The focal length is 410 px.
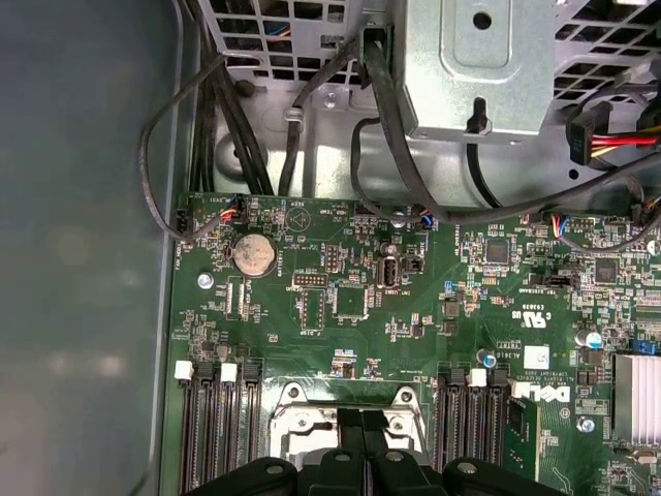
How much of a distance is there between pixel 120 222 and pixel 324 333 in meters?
0.105

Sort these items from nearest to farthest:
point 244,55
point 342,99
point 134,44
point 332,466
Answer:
point 332,466
point 134,44
point 244,55
point 342,99

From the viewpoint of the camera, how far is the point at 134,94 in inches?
6.20

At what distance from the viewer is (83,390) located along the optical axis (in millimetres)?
131

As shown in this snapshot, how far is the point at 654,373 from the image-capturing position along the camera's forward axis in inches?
7.76

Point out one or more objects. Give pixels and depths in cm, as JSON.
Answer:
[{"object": "motherboard", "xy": [352, 301], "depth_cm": 20.5}]

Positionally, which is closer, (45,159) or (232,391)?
(45,159)

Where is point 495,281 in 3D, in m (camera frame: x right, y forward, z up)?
(0.085, 0.208, -0.014)

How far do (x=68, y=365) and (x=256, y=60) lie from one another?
15.3cm

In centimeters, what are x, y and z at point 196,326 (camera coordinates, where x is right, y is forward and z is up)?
(-6.5, 20.1, -3.5)

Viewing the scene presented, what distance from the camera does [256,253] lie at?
0.198 meters

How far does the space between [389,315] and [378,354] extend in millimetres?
20

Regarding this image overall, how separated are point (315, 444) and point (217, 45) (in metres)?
0.190

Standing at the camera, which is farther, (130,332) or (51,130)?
(130,332)

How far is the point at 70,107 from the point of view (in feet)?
0.389

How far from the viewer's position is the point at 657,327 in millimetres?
210

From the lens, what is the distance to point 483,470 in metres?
0.101

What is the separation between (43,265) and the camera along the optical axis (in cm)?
11.0
